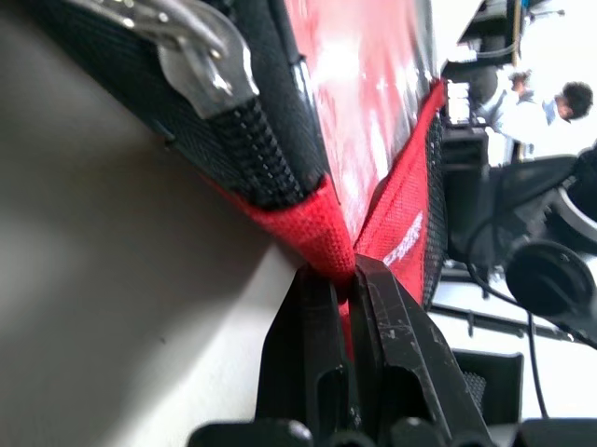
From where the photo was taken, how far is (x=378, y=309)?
0.231 ft

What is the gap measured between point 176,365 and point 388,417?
0.062m

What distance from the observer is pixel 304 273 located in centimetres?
8.0

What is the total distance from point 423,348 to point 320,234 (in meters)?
0.027

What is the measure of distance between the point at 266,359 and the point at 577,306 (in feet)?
0.839

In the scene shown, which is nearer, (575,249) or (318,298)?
(318,298)

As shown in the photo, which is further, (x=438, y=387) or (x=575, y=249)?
(x=575, y=249)

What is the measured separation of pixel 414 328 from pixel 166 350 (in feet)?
0.214

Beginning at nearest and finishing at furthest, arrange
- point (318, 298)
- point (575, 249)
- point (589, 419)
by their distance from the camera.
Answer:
point (589, 419)
point (318, 298)
point (575, 249)

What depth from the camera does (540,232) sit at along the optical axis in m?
0.275

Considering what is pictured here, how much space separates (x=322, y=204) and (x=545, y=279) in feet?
0.802

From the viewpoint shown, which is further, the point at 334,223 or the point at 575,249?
the point at 575,249

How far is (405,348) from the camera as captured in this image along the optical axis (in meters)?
0.063

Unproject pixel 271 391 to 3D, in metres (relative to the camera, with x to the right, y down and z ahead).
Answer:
(-0.004, 0.027, 0.058)

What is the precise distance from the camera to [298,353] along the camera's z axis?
0.204 feet

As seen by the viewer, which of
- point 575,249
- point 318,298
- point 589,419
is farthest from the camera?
point 575,249

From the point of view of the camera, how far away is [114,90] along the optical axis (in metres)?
0.062

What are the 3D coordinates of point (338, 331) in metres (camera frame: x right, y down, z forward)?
(0.007, 0.019, 0.065)

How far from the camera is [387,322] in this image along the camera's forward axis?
0.068m

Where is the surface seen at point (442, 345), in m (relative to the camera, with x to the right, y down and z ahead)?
(0.026, 0.022, 0.065)

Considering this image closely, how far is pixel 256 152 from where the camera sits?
0.191ft

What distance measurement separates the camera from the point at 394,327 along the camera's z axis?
2.64 inches
